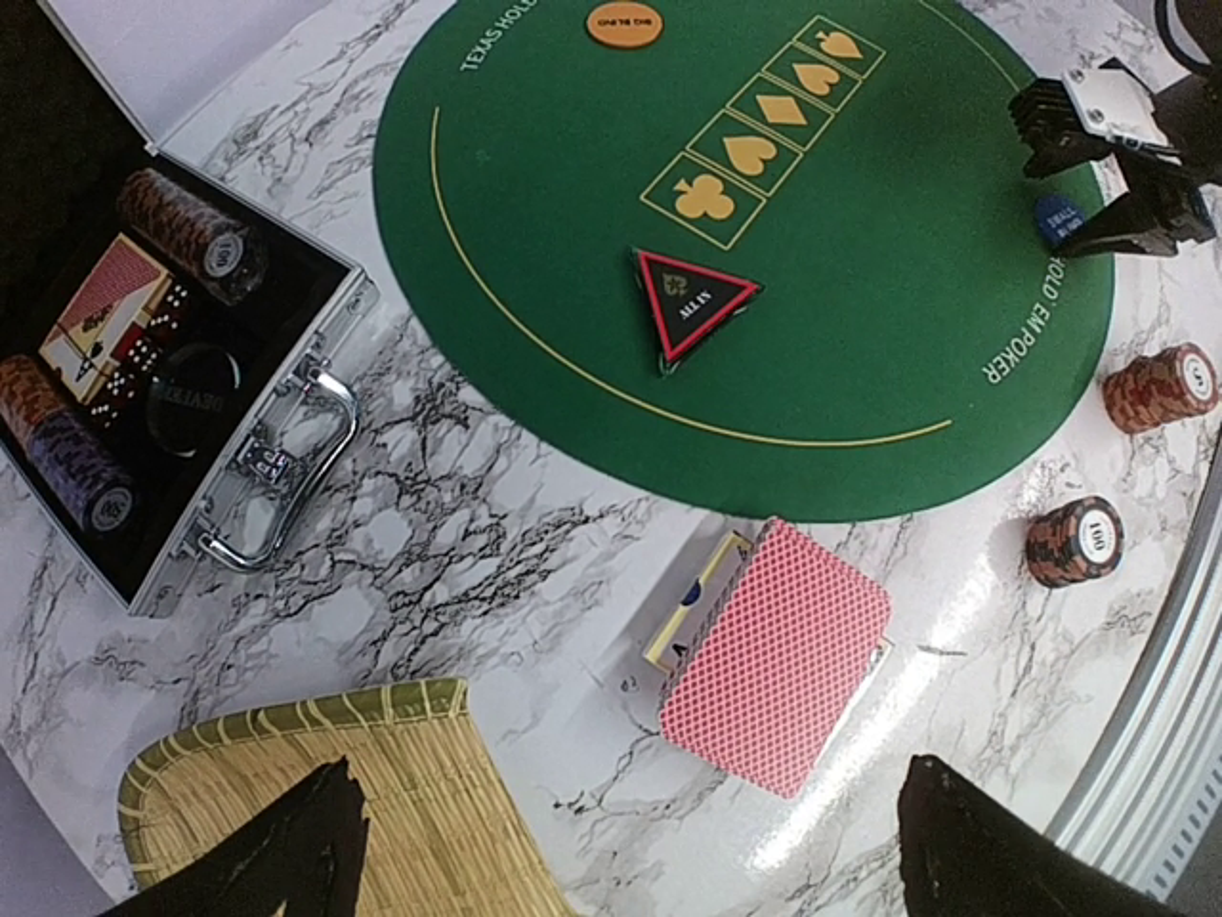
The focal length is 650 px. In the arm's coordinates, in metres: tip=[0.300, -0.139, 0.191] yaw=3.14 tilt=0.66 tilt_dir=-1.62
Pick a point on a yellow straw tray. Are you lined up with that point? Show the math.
Yellow straw tray: at (424, 784)
Going straight down, the gripper lands at: (617, 687)
Offset right in the picture ≈ -0.082 m
Offset up in the picture ≈ -0.041 m
Picture right, in the arm's axes = (cos(yaw), sin(yaw)) = (cos(3.14), sin(3.14)) = (-1.000, 0.002)
Picture up, in the arm's axes = (-sin(yaw), cos(yaw)) = (-0.002, -1.000)
Move = offset right * picture right + offset up * picture up = -0.082 * (-1.000, 0.002) + (-0.041) * (-0.002, -1.000) = (0.082, 0.041) m
New position = tip + move = (0.300, -0.139) + (0.082, 0.041) = (0.382, -0.098) m
Distance to move = sqrt(0.082^2 + 0.041^2) = 0.092 m
Lined up (within 0.02 m)? 0.092 >= 0.02, so no
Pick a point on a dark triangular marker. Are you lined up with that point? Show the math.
Dark triangular marker: at (688, 300)
Going straight down, the gripper lands at: (617, 687)
Offset right in the picture ≈ 0.037 m
Offset up in the picture ≈ 0.177 m
Picture right, in the arm's axes = (cos(yaw), sin(yaw)) = (cos(3.14), sin(3.14)) = (-1.000, 0.002)
Picture up, in the arm's axes = (-sin(yaw), cos(yaw)) = (-0.002, -1.000)
Move = offset right * picture right + offset up * picture up = 0.037 * (-1.000, 0.002) + 0.177 * (-0.002, -1.000) = (-0.037, -0.177) m
New position = tip + move = (0.300, -0.139) + (-0.037, -0.177) = (0.263, -0.316) m
Distance to move = sqrt((-0.037)^2 + (-0.177)^2) = 0.181 m
Lined up (within 0.02 m)? 0.181 >= 0.02, so no
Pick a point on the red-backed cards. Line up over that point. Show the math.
Red-backed cards: at (779, 656)
Going straight down, the gripper lands at: (617, 687)
Offset right in the picture ≈ 0.064 m
Offset up in the picture ≈ 0.014 m
Picture right, in the arm's axes = (cos(yaw), sin(yaw)) = (cos(3.14), sin(3.14)) = (-1.000, 0.002)
Picture up, in the arm's axes = (-sin(yaw), cos(yaw)) = (-0.002, -1.000)
Move = offset right * picture right + offset up * picture up = 0.064 * (-1.000, 0.002) + 0.014 * (-0.002, -1.000) = (-0.064, -0.014) m
New position = tip + move = (0.300, -0.139) + (-0.064, -0.014) = (0.236, -0.153) m
Distance to move = sqrt((-0.064)^2 + (-0.014)^2) = 0.066 m
Lined up to begin with (within 0.02 m)? 0.066 >= 0.02, so no
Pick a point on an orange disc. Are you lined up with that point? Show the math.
Orange disc: at (625, 25)
Going straight down, the gripper lands at: (617, 687)
Offset right in the picture ≈ 0.010 m
Offset up in the picture ≈ 0.394 m
Picture right, in the arm's axes = (cos(yaw), sin(yaw)) = (cos(3.14), sin(3.14)) = (-1.000, 0.002)
Picture up, in the arm's axes = (-sin(yaw), cos(yaw)) = (-0.002, -1.000)
Move = offset right * picture right + offset up * picture up = 0.010 * (-1.000, 0.002) + 0.394 * (-0.002, -1.000) = (-0.011, -0.394) m
New position = tip + move = (0.300, -0.139) + (-0.011, -0.394) = (0.289, -0.533) m
Distance to move = sqrt((-0.011)^2 + (-0.394)^2) = 0.394 m
Lined up (within 0.02 m)? 0.394 >= 0.02, so no
